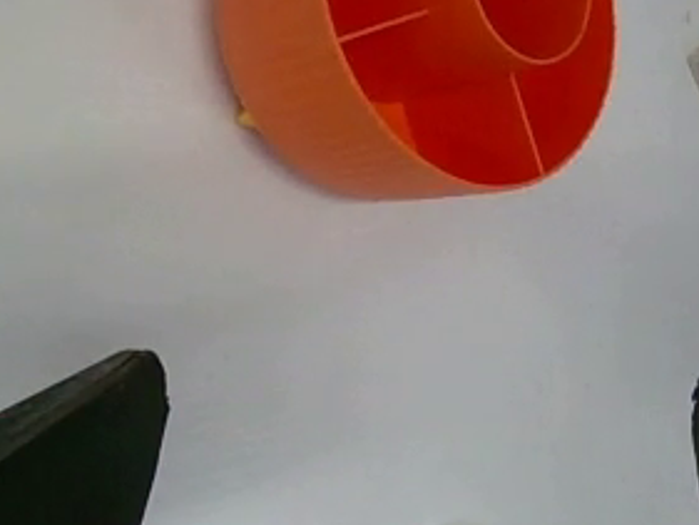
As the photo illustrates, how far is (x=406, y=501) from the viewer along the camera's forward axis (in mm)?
451

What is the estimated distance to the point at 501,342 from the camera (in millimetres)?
489

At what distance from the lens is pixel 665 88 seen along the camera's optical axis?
57.3 cm

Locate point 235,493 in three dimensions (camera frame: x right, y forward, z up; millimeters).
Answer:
(-45, 401, -93)

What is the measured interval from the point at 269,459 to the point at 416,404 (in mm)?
80

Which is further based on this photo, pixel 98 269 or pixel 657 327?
pixel 657 327

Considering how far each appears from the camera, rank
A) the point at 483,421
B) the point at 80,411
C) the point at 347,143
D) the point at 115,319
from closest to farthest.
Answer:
the point at 80,411 < the point at 347,143 < the point at 115,319 < the point at 483,421

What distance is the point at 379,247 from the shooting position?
0.446 meters

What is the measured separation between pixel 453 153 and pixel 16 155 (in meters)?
0.163

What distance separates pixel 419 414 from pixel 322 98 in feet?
0.583

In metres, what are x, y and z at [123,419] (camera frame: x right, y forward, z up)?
(-0.031, 0.139, -0.022)

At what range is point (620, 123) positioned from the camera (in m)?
0.547

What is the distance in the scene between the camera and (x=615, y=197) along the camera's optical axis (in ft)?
1.784

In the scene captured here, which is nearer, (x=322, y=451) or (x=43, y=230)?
(x=43, y=230)

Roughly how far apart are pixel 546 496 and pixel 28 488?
42.8cm

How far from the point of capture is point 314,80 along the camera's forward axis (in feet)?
1.108

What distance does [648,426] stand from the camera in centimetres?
55.5

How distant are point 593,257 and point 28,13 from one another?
31.3 centimetres

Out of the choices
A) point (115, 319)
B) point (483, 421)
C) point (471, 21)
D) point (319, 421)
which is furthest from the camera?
point (483, 421)

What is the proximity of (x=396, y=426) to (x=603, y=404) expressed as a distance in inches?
5.69

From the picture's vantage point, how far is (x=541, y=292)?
0.507 metres

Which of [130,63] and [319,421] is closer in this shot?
[130,63]

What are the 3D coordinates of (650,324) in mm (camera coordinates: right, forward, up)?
(177, 559, -37)
